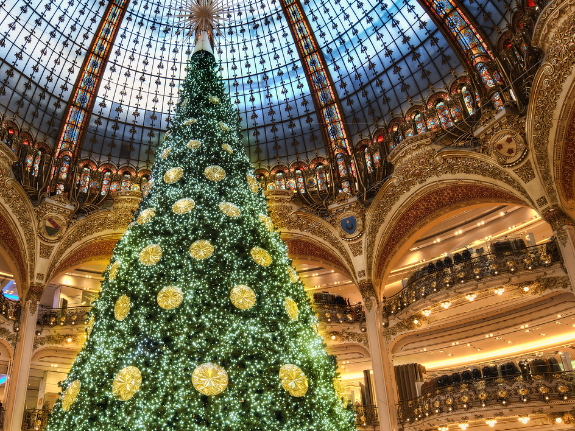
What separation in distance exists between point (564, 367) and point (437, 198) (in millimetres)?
8581

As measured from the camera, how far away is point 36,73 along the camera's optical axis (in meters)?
22.2

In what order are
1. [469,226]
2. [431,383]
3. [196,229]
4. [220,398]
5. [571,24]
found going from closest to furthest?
[220,398] → [196,229] → [571,24] → [431,383] → [469,226]

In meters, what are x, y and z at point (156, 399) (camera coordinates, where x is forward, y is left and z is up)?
(4.89, 1.23, -1.73)

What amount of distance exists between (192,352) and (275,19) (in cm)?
2138

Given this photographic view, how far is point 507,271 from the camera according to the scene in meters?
20.9

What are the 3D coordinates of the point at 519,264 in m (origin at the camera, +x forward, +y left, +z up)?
(20.89, -8.01, -1.86)

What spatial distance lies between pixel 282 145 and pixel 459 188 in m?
7.99

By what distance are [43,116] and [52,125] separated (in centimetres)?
55

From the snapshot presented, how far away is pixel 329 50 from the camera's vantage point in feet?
80.2

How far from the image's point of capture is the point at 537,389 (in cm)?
1911

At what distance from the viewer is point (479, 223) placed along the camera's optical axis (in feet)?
86.7

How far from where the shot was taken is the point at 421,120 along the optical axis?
23.7 meters

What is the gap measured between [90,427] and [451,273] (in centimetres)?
1879

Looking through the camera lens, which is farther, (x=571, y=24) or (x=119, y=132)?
(x=119, y=132)

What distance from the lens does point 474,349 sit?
25.3 m

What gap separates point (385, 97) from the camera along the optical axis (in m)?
24.8

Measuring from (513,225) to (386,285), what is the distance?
6226 millimetres

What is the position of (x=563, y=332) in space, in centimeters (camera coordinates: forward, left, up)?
(2381, -1090, -484)

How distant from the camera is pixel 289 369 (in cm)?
537

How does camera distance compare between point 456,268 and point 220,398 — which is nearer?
point 220,398

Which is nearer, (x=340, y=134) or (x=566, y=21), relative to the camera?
(x=566, y=21)

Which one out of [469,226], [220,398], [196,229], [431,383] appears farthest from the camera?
[469,226]
